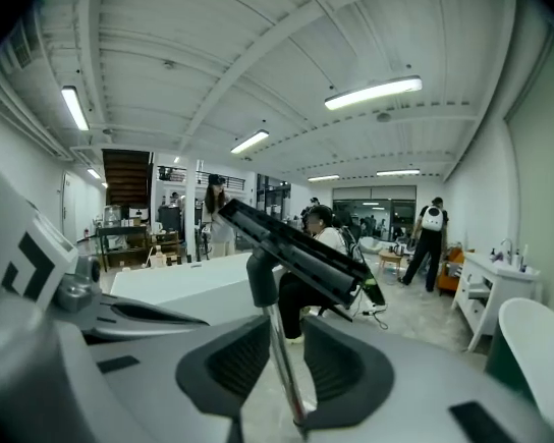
The distance from the camera to the surface at (161,144) is 327 centimeters.
From the surface at (237,306) to the surface at (267,196) it is 436 centimeters.
From where the picture was taken, the surface at (328,137) is about 322 centimeters away.
The surface at (329,154) and the surface at (228,114) sit about 283 centimeters from each other.
The distance from the surface at (161,144) to the surface at (357,174) is 557 centimeters.
Of the surface at (329,154) and the surface at (267,196), the lower depth value goes to the surface at (329,154).
From the viewpoint of this photo, the surface at (228,114) is 251 centimeters away.
The estimated depth of the surface at (357,174) from the camera is 440 centimeters.
